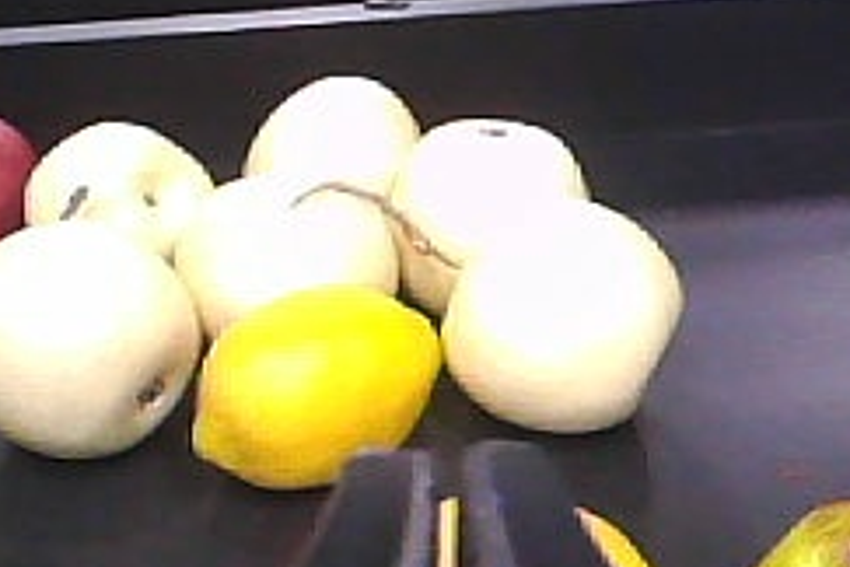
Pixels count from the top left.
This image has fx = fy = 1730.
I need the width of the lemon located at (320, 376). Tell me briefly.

7.2 cm or so.

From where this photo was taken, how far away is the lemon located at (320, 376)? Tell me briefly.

Somewhere near 57.5 cm.

